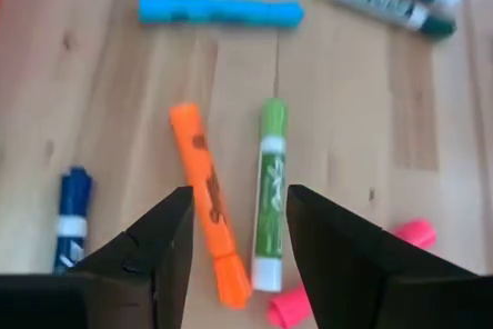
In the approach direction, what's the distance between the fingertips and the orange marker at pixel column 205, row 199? 92 mm
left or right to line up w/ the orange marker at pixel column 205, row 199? left
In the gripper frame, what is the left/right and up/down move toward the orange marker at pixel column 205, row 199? left: 14 mm, then down: 49 mm
